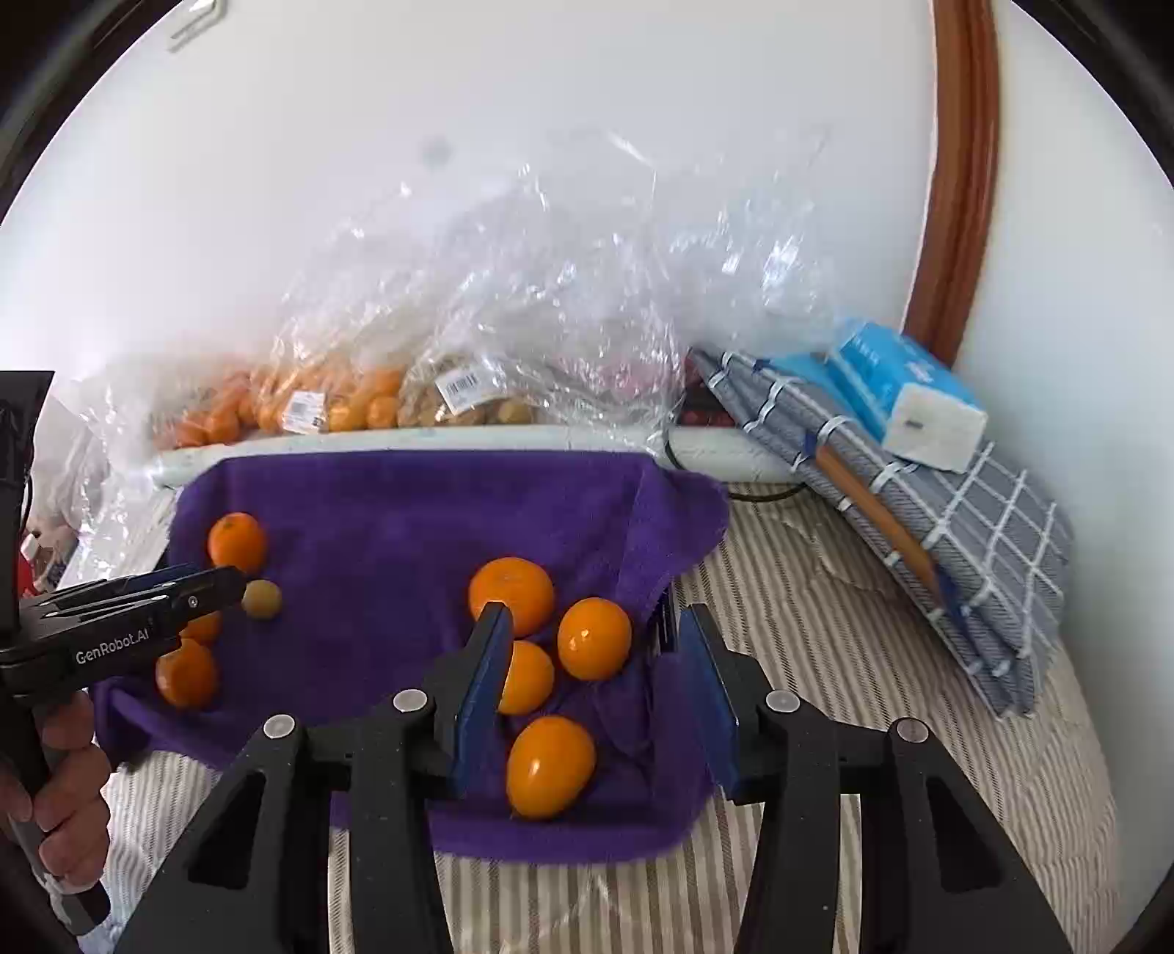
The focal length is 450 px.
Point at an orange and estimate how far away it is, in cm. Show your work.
Position in the image: (511, 581)
Edges: (473, 577), (552, 612)
Size in the image = sqrt((552 - 473)^2 + (612 - 577)^2) = 86 px
True size: about 4.1 cm
Distance = focal length * true size / size in the image = 450 * 4.1 / 86 = 21.5 cm
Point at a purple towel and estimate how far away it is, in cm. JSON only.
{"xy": [376, 541], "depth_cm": 24.9}
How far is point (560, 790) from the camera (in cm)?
13.9
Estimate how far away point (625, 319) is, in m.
0.27
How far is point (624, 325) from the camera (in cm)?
27.6
